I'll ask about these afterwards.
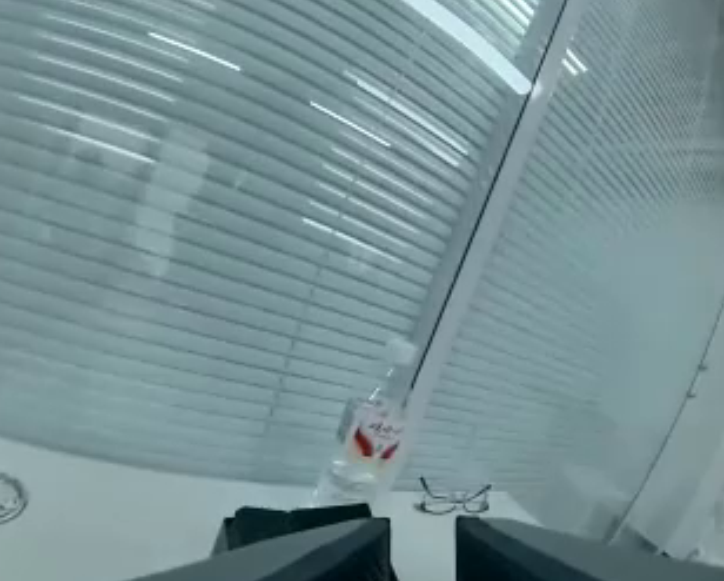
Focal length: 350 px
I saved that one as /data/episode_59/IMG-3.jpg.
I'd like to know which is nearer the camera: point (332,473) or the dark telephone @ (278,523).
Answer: The dark telephone @ (278,523), I think.
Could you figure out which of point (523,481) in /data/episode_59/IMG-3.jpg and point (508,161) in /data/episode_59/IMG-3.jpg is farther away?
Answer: It's point (523,481) in /data/episode_59/IMG-3.jpg.
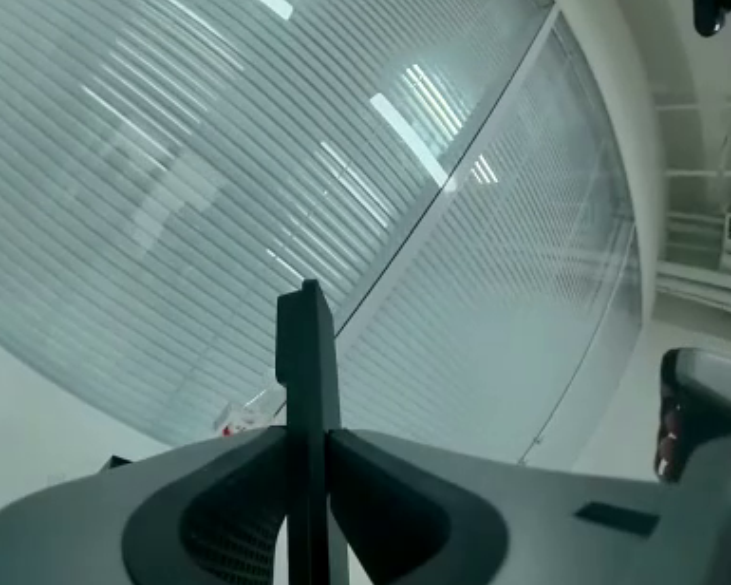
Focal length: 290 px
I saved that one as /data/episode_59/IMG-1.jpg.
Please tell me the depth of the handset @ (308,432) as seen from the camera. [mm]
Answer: Around 104 millimeters.
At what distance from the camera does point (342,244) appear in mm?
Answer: About 482 millimeters.
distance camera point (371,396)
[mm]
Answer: Around 573 millimeters.
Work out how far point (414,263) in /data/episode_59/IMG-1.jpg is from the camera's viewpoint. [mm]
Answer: I'd say 559 millimeters.
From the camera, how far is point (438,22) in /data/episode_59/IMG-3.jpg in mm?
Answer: Point (438,22) in /data/episode_59/IMG-3.jpg sits about 395 millimeters away.
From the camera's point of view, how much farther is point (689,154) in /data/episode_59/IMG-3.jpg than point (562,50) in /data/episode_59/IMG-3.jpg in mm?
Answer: 204 millimeters more distance.
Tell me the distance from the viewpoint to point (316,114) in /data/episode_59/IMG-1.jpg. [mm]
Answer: That's 403 millimeters.
